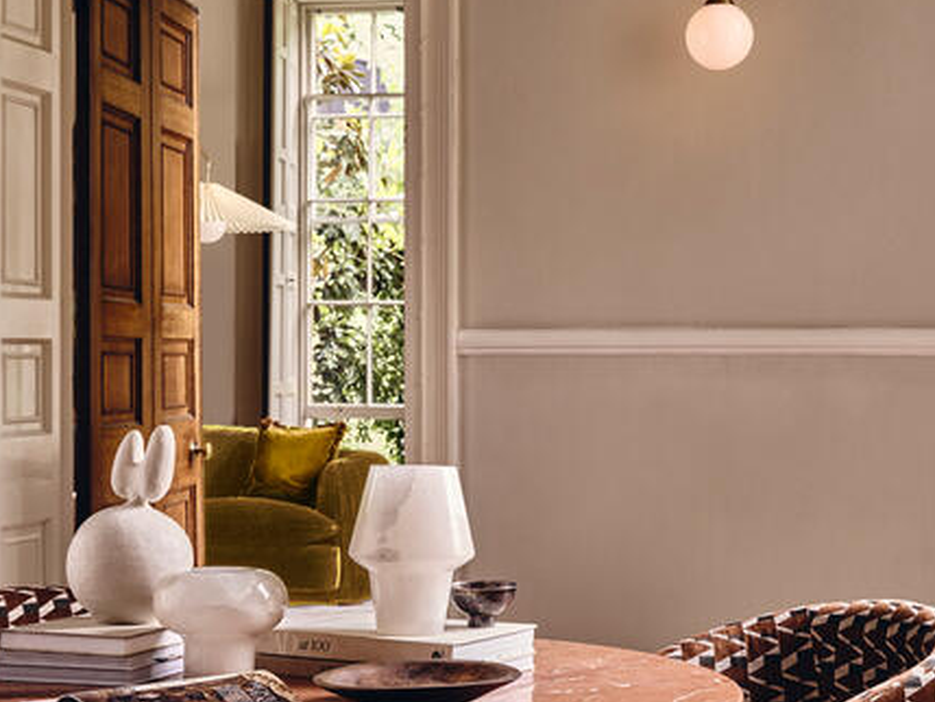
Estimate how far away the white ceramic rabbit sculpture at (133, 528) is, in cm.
269.9
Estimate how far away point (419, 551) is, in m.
2.719
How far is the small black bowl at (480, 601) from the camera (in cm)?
292.7
